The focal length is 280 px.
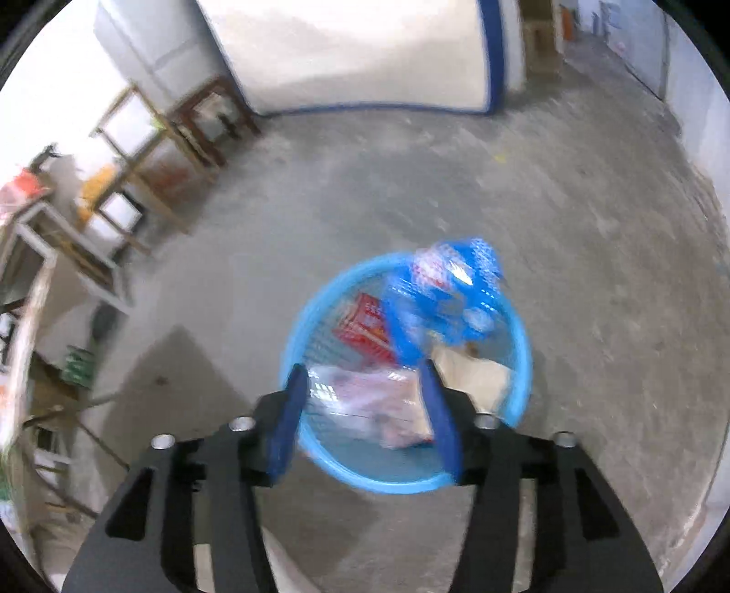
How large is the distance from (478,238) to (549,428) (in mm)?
388

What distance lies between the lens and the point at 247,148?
118.5 centimetres

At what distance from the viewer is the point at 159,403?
24.27 inches

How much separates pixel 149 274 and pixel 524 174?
1.41 m

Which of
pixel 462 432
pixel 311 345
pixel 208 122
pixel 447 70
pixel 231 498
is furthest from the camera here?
pixel 208 122

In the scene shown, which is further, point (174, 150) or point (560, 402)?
point (174, 150)

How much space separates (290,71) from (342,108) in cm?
33.4

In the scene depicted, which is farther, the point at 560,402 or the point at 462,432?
the point at 560,402

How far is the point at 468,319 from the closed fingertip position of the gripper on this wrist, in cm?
12.9

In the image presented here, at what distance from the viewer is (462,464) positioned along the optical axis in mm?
63

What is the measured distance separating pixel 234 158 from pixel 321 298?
49.26 inches

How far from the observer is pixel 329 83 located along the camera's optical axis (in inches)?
36.98

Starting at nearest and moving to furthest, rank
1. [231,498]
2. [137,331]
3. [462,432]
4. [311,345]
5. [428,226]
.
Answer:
[231,498]
[462,432]
[311,345]
[428,226]
[137,331]

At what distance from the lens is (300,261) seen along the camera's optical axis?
66.2 centimetres

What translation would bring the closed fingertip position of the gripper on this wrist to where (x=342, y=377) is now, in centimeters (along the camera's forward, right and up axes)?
(12.2, -1.9, -3.3)

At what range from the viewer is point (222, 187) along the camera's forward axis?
1.05 metres

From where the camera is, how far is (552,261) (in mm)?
455

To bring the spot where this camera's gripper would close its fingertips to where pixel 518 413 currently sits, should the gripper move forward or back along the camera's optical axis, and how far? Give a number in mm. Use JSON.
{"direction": "forward", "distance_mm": 68}

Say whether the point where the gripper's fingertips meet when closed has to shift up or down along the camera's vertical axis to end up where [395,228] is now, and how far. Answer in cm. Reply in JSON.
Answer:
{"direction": "up", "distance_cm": 19.9}

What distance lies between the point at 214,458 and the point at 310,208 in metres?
0.76

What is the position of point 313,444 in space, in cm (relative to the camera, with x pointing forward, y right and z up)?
(24.8, -4.8, -14.0)

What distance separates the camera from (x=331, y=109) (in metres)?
1.08

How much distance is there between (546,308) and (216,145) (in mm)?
1598

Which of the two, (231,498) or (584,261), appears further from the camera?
(584,261)

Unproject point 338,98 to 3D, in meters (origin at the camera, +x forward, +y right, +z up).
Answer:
(0.992, -0.101, 0.887)

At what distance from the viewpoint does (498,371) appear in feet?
0.78

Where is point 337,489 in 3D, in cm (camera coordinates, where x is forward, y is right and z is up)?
(39.4, -4.0, -31.6)
